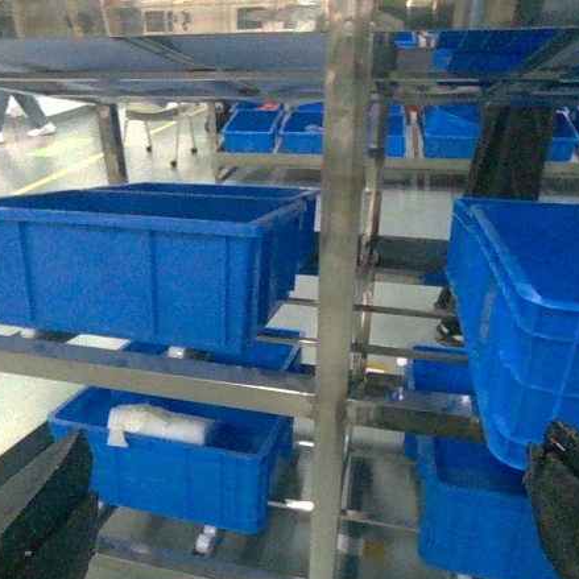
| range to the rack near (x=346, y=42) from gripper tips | 17.2 in |
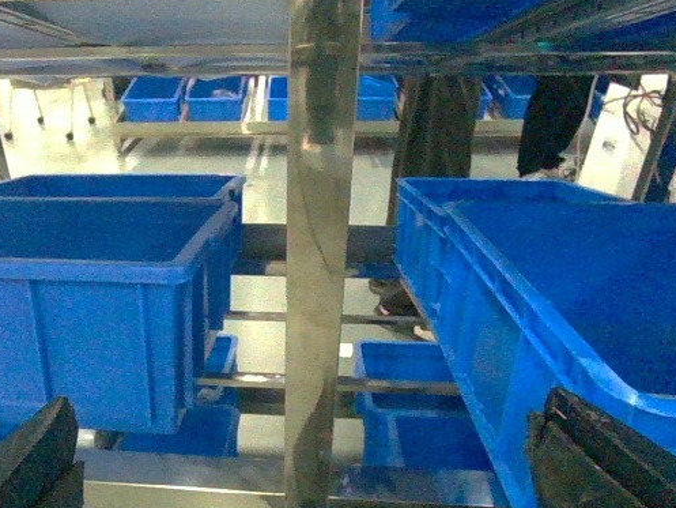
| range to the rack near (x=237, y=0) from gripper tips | 10.7 in |
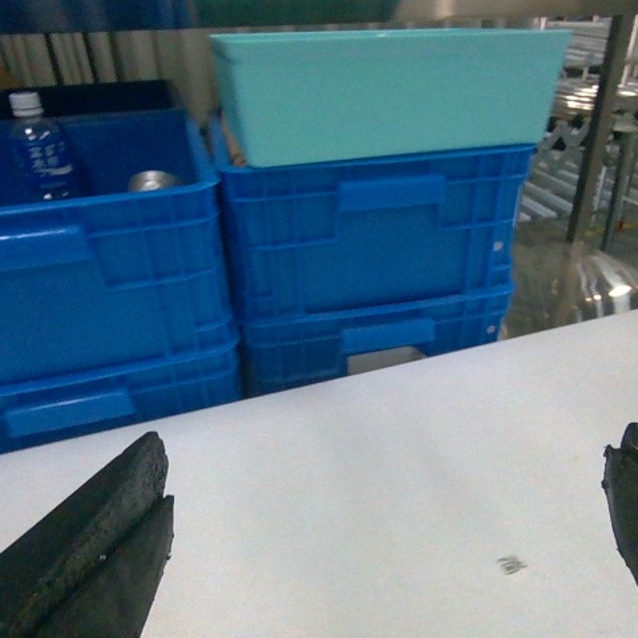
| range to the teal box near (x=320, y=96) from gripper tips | 16.4 in |
